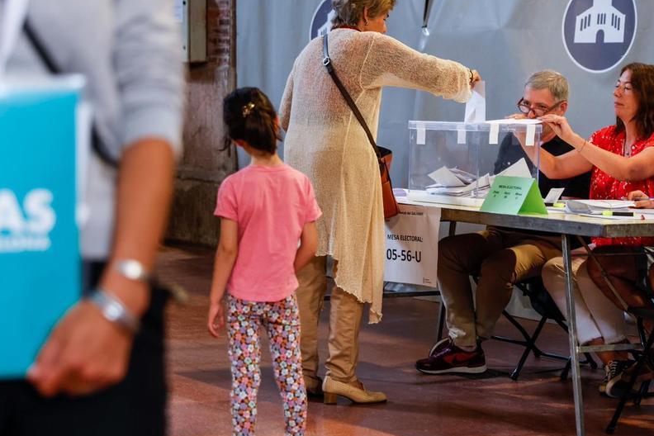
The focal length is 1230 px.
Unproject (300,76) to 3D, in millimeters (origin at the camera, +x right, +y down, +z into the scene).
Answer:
(-121, -638, 5529)

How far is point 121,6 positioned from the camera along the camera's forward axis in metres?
1.43

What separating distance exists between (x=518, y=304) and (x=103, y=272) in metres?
7.08

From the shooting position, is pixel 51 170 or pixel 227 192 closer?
pixel 51 170

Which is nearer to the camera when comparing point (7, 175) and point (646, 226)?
point (7, 175)

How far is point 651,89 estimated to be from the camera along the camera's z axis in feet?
18.6

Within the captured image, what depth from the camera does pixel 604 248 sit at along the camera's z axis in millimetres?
5444

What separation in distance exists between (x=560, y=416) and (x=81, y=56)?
4289 millimetres

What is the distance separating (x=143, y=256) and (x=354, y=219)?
408 cm

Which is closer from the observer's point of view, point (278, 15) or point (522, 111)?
point (522, 111)

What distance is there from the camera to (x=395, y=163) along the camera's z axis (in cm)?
896

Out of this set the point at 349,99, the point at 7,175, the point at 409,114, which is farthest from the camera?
the point at 409,114

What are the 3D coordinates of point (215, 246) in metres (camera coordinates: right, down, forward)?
(-1.00, 0.25, 11.11)

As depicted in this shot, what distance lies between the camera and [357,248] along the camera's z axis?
546cm

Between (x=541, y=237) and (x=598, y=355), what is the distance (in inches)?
25.5

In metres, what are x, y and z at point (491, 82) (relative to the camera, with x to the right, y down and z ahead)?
(1.11, -0.92, 8.25)

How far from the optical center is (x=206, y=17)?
36.3 ft

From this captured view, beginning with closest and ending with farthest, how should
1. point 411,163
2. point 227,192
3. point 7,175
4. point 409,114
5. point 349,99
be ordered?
point 7,175 → point 227,192 → point 349,99 → point 411,163 → point 409,114

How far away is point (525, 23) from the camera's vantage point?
26.4 feet

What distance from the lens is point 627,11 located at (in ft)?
24.4

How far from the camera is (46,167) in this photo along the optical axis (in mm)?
1311

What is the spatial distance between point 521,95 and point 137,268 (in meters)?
6.87

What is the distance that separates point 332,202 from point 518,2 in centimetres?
324
